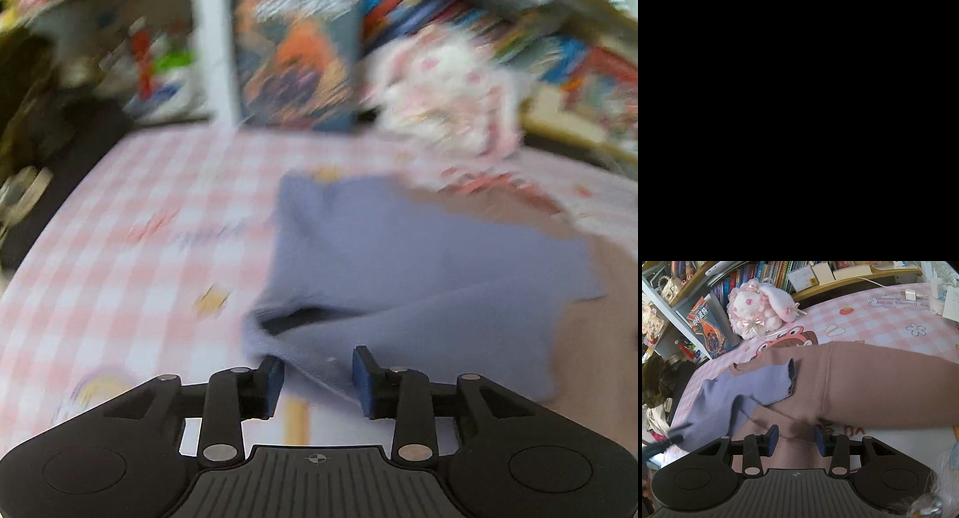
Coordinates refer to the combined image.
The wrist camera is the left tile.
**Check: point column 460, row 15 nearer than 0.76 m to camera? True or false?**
true

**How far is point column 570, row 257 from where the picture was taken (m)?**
About 0.282 m.

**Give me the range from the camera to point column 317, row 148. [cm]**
Estimated at 41.8 cm.

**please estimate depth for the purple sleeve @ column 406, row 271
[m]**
About 0.262 m from the camera.

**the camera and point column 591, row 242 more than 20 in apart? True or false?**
false

